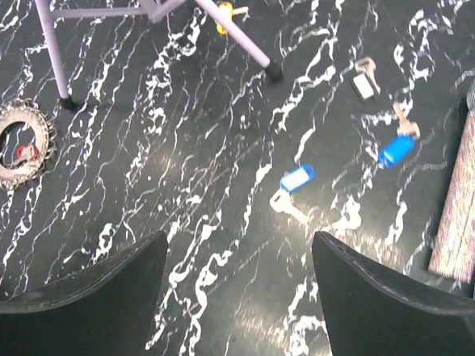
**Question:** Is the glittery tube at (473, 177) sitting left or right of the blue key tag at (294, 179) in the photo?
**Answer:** right

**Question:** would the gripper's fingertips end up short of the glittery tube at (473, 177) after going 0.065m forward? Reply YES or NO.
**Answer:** YES

